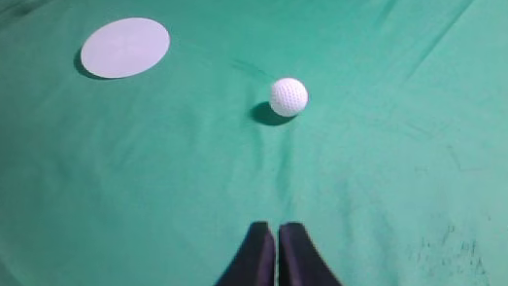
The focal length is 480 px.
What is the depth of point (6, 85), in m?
0.660
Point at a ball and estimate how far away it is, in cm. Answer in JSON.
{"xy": [289, 95], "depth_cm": 48.7}
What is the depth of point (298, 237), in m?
0.105
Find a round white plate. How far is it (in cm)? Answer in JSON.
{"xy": [130, 45], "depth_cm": 66.3}
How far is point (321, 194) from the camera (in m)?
0.431
